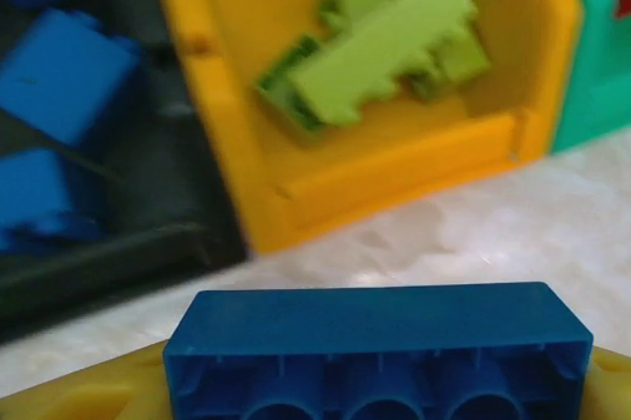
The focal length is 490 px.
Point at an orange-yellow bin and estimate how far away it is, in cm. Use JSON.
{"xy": [238, 10], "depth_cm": 21.1}
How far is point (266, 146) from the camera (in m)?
0.204
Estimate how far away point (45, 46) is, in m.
0.162
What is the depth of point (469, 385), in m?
0.074
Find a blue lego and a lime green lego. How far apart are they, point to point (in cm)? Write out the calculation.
Blue lego: at (415, 384), depth ≈ 7.7 cm
Lime green lego: at (354, 71), depth ≈ 15.9 cm
Offset in the image plane ≈ 7.0 cm
Depth offset = 15.9 − 7.7 = 8.2 cm
Total distance = √(offset in the image plane² + depth offset²) = √(7.0² + 8.2²) = 10.8 cm
